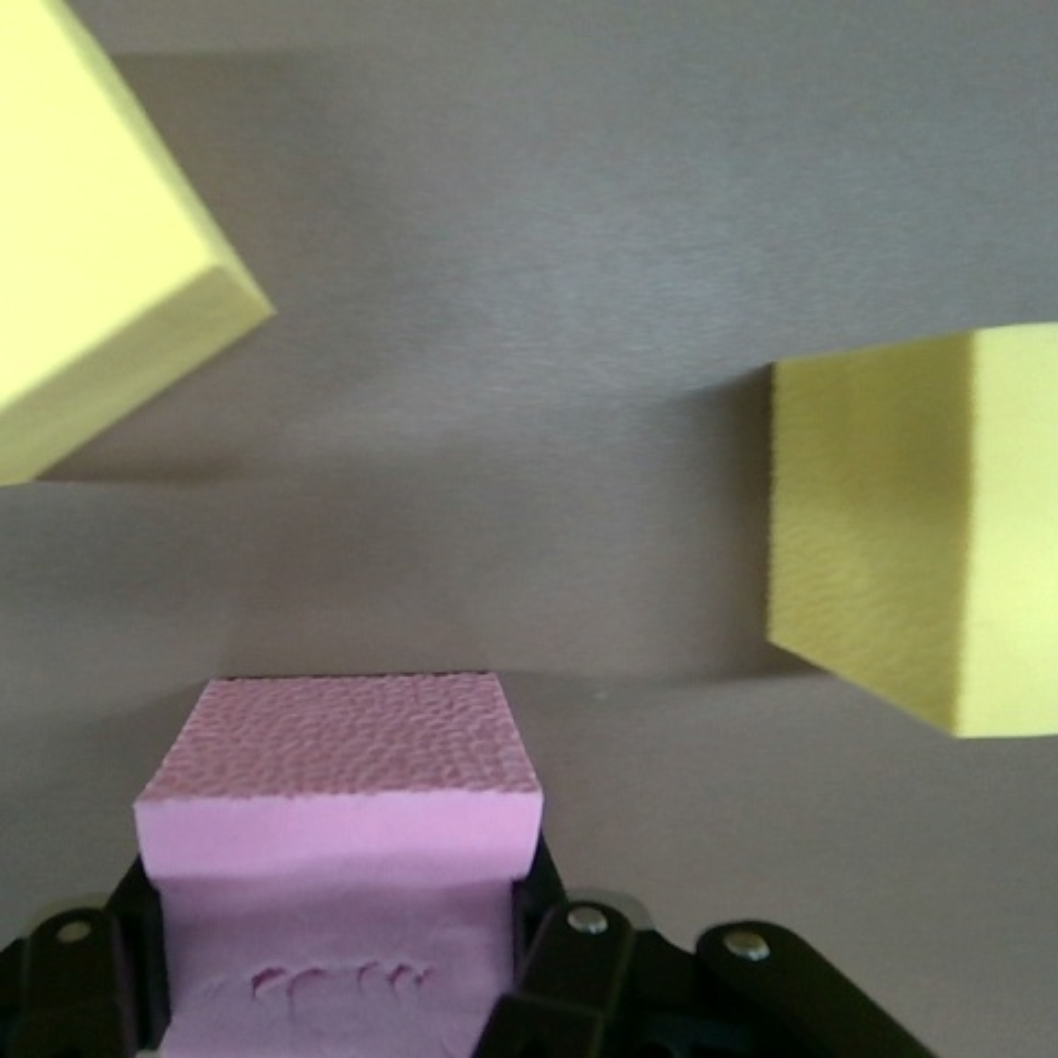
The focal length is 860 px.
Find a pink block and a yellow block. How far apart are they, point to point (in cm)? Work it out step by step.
Pink block: at (340, 827), depth ≈ 12.6 cm
Yellow block: at (937, 578), depth ≈ 12.5 cm
Difference across the image ≈ 9.6 cm
Depth difference = 12.6 − 12.5 = 0.1 cm
Straight-line distance = √(difference across the image² + depth difference²) = √(9.6² + 0.1²) = 9.6 cm
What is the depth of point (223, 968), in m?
0.13
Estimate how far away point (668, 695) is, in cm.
18.3
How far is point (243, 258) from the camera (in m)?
0.17
